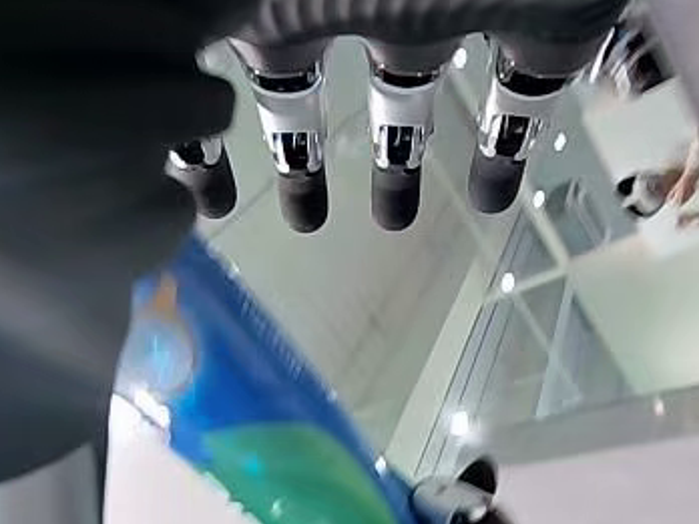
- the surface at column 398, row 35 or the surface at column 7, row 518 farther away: The surface at column 398, row 35.
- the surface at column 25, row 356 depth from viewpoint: 0.066 m.
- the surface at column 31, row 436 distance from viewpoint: 0.070 m.
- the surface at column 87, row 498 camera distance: 0.082 m.
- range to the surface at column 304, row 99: 0.160 m.
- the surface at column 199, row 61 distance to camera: 0.072 m.
